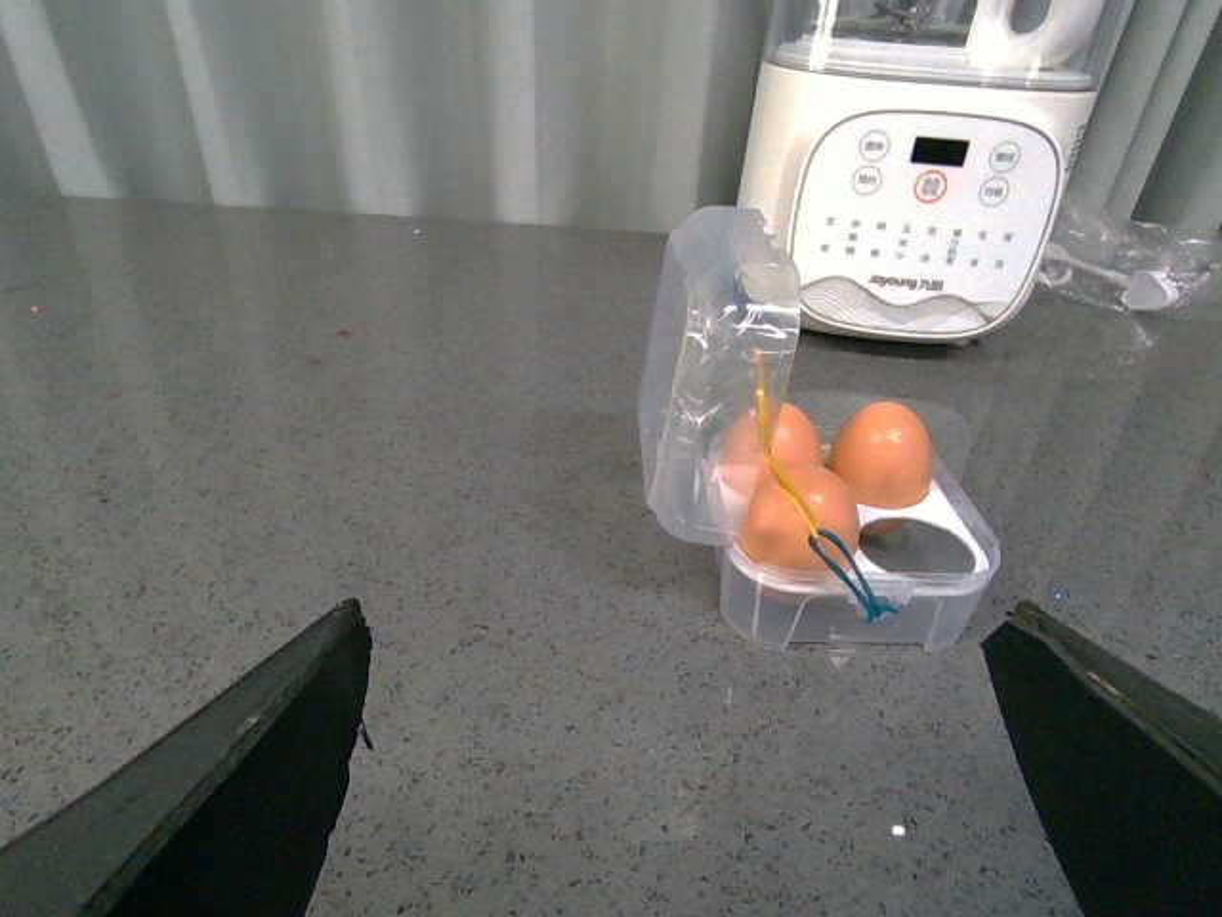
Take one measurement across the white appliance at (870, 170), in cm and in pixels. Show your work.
Real span ≈ 19.6 cm
Edge pixels: (743, 170), (1070, 170)
Span in the image = 1070 − 743 = 327 px
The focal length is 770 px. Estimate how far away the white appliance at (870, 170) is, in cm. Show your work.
Distance from the camera = focal length × real span ÷ span in the image = 770 × 19.6 ÷ 327 = 46.2 cm
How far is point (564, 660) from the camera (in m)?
0.266
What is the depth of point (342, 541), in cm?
31.7
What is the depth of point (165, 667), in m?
0.255
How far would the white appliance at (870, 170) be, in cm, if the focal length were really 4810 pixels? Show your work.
Distance from the camera = focal length × real span ÷ span in the image = 4810 × 19.6 ÷ 327 = 288.3 cm
